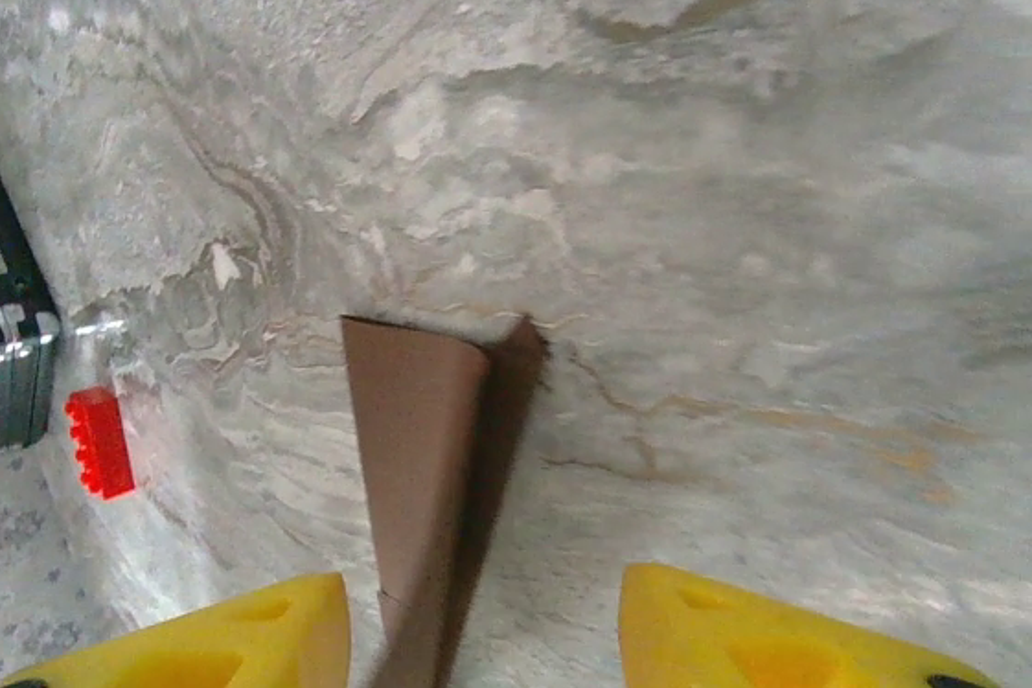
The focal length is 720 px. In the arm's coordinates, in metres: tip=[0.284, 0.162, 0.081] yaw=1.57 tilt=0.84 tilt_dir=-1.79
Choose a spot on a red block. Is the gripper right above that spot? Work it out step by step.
Red block: at (96, 422)
Going straight down, the gripper lands at: (741, 447)
Error right in the picture ≈ -0.392 m
Error up in the picture ≈ -0.105 m, ignoring height (the point only appears above the landing spot because of the viewpoint)
Picture right, in the arm's axes = (cos(yaw), sin(yaw)) = (cos(1.57), sin(1.57)) = (0.001, 1.000)
Picture up, in the arm's axes = (-sin(yaw), cos(yaw)) = (-1.000, 0.001)
Move = error right * picture right + error up * picture up = -0.392 * (0.001, 1.000) + (-0.105) * (-1.000, 0.001) = (0.105, -0.392) m
New position = tip + move = (0.284, 0.162) + (0.105, -0.392) = (0.389, -0.230) m
Length of the move = sqrt(0.105^2 + (-0.392)^2) = 0.406 m
Lined up (within 0.02 m)? 0.406 >= 0.02, so no
